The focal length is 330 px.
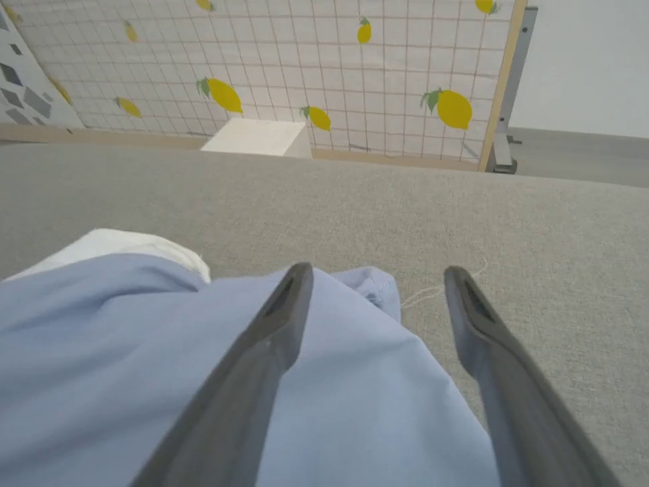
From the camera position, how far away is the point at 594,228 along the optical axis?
9.97 inches

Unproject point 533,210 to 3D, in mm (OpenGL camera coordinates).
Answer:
(185, 29, -276)

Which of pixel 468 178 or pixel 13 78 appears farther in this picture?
pixel 13 78

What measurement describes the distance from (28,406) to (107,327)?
0.051m

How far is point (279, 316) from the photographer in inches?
3.46

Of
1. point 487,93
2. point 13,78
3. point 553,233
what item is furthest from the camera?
point 13,78

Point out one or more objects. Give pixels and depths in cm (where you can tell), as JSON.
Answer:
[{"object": "loose thread", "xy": [434, 290]}, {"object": "garment", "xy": [102, 351], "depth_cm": 20.0}]

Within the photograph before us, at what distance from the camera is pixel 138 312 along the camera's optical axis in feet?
0.702

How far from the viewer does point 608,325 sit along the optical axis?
0.192m

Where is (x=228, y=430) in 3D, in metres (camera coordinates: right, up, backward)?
(-0.017, -0.034, -0.063)

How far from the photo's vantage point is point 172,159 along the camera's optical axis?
407mm

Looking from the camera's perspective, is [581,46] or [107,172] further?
[581,46]

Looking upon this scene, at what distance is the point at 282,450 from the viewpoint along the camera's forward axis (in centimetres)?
16.1

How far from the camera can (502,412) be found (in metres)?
0.061

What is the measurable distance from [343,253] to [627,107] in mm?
962

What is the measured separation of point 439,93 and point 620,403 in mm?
702

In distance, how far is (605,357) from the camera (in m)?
0.179

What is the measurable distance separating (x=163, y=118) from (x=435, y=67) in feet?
2.564
